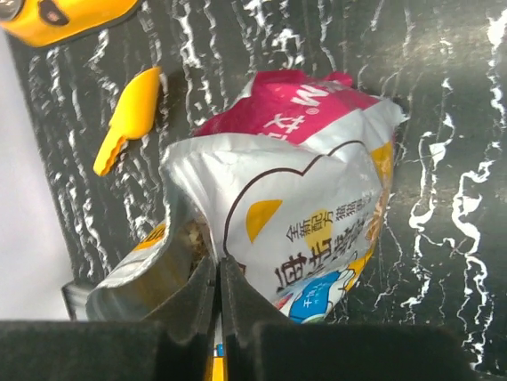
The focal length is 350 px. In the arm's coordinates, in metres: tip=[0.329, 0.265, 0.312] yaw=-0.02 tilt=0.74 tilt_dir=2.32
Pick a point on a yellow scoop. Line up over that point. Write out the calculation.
Yellow scoop: pixel (132, 119)
Spot straight below the gripper: (240, 248)
Error right in the picture: about -0.287 m
Error up in the picture: about 0.028 m
Picture right, in the arm's axes = (cos(yaw), sin(yaw)) = (cos(-0.02), sin(-0.02)) = (1.000, -0.020)
Picture up, in the arm's axes = (-sin(yaw), cos(yaw)) = (0.020, 1.000)
Move = error right * picture right + error up * picture up = -0.287 * (1.000, -0.020) + 0.028 * (0.020, 1.000) = (-0.286, 0.034) m
New position = tip + move = (0.329, 0.265) + (-0.286, 0.034) = (0.043, 0.299) m
Length of the move = sqrt((-0.286)^2 + 0.034^2) = 0.288 m
Lined up before moving (within 0.02 m)? 0.288 >= 0.02, so no
